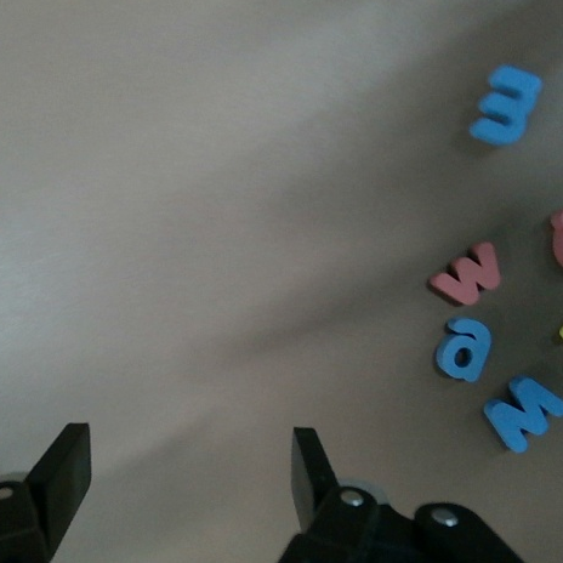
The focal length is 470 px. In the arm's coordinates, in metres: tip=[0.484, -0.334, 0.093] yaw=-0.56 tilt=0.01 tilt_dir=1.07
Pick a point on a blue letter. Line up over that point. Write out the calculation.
Blue letter: pixel (533, 397)
Spot straight below the gripper: (201, 379)
Error right in the image ~ 0.184 m
Error up in the image ~ -0.013 m
Image right, in the arm's axes = (cos(yaw), sin(yaw)) = (cos(-0.56), sin(-0.56)) = (0.847, -0.531)
Image up, in the arm's axes = (-sin(yaw), cos(yaw)) = (0.531, 0.847)
Move = error right * image right + error up * image up = 0.184 * (0.847, -0.531) + (-0.013) * (0.531, 0.847) = (0.149, -0.109) m
New position = tip + move = (0.484, -0.334) + (0.149, -0.109) = (0.633, -0.443) m
Length of the move = sqrt(0.149**2 + (-0.109)**2) = 0.185 m
Already lined up (within 0.02 m)? 0.185 >= 0.02, so no
